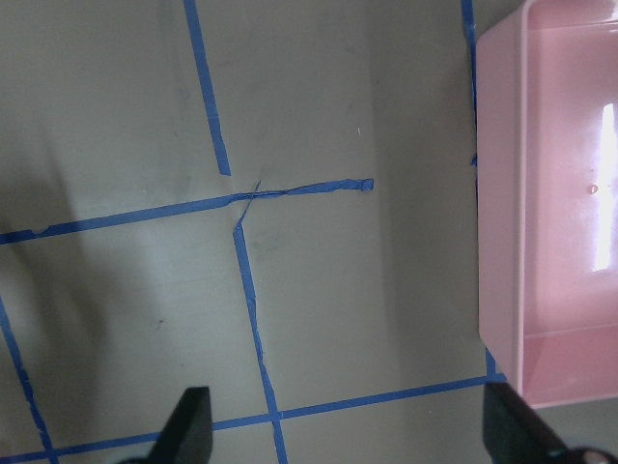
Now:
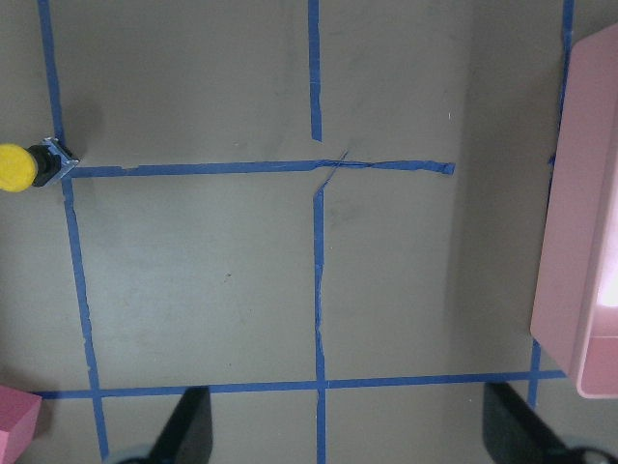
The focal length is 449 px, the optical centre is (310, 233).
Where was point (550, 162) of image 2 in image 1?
[473, 164]
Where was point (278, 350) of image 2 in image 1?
[225, 388]
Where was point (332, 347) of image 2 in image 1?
[279, 378]
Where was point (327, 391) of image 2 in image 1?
[282, 421]
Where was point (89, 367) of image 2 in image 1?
[39, 429]
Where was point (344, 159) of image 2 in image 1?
[257, 190]
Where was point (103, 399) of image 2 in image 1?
[60, 458]
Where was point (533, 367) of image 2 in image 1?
[489, 371]
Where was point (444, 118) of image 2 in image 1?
[354, 134]
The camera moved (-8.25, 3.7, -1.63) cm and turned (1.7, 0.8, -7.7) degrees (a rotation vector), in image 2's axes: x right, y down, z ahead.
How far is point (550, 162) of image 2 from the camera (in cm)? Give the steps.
Same point in image 1: (473, 164)
Lens distortion: small
Without the rotation = (473, 164) rotated by (-1.7, -0.8, 7.7) degrees = (472, 200)
Shift in x = 472 - 550 = -78 px
Pixels from centre = 472 - 310 = 162 px
Depth = (focal length * move right - pixels from centre * move ahead) / shift = (449 * (-8.25) - 162 * (-1.63)) / (-78) = (-3704.25 - (-264.06)) / (-78) = -3440.19 / (-78) = 44.1 cm
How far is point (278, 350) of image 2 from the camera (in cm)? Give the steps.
Same point in image 1: (225, 388)
Lens distortion: small
Without the rotation = (225, 388) rotated by (-1.7, -0.8, 7.7) degrees = (196, 390)
Shift in x = 196 - 278 = -82 px
Pixels from centre = 196 - 310 = -114 px
Depth = (focal length * move right - pixels from centre * move ahead) / shift = (449 * (-8.25) - (-114) * (-1.63)) / (-82) = (-3704.25 - 185.82) / (-82) = -3890.07 / (-82) = 47.4 cm
